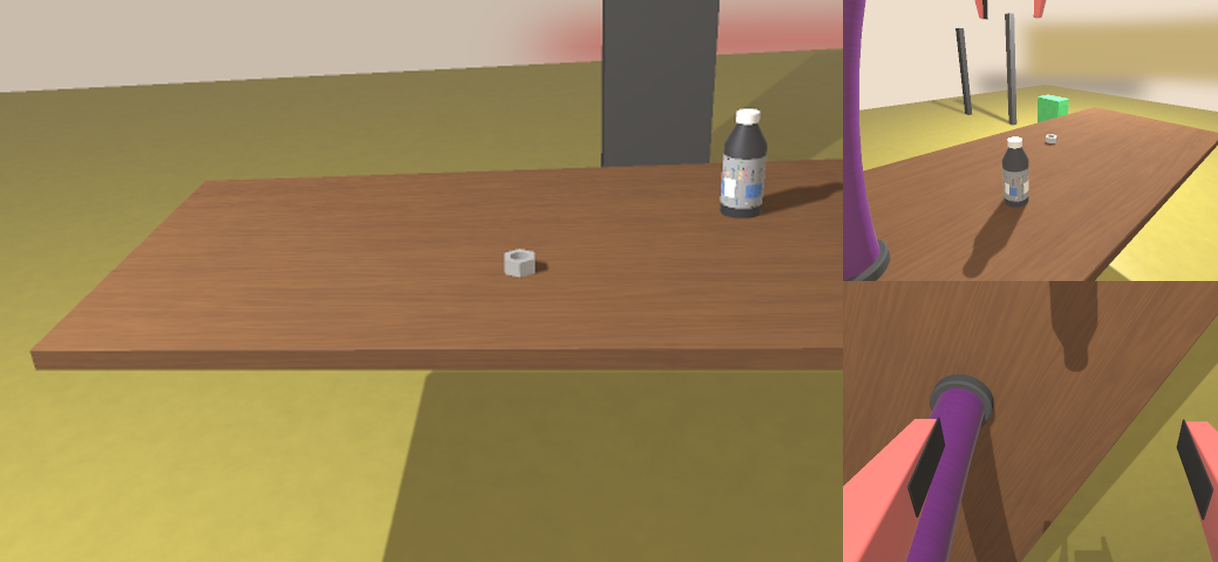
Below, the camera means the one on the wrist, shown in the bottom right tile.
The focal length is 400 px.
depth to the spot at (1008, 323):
513 millimetres
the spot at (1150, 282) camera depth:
461 millimetres
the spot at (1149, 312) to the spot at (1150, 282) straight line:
40 millimetres
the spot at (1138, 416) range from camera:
1471 millimetres
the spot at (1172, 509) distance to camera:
1780 millimetres
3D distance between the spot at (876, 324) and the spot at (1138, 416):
1126 millimetres
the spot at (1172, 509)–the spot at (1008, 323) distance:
1529 millimetres
